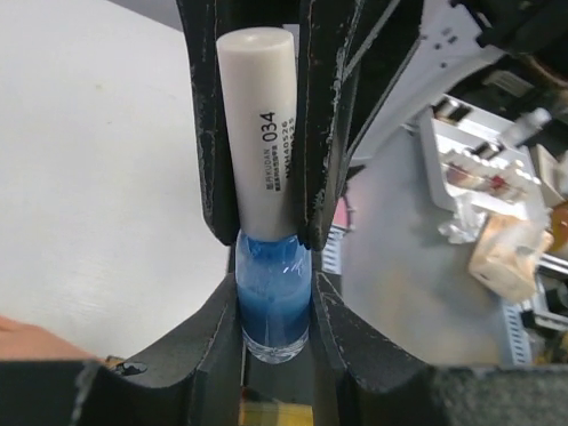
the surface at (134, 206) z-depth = 542 mm
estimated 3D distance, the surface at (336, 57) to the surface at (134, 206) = 492 mm
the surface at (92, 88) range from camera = 592 mm
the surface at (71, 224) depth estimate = 496 mm
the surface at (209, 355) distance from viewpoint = 81 mm
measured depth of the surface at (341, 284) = 632 mm
